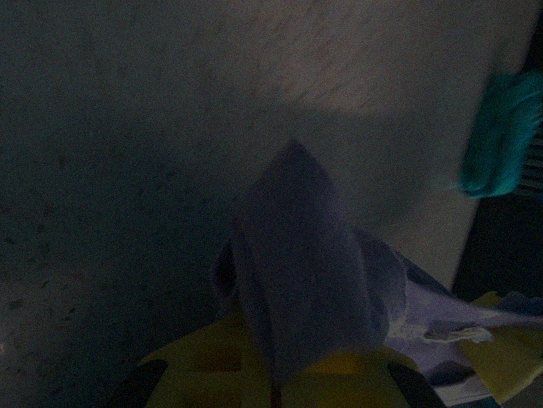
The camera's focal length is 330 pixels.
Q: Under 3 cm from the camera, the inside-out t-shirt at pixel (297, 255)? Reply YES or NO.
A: NO
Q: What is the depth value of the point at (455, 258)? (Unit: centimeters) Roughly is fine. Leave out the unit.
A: 58
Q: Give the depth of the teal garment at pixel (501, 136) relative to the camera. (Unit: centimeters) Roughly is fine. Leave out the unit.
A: 38
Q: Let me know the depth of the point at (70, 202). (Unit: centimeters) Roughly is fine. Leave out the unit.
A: 8
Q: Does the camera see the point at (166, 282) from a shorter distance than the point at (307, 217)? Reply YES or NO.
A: NO
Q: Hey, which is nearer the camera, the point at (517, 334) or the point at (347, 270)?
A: point at (347, 270)
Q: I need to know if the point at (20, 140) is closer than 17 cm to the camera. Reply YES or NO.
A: YES
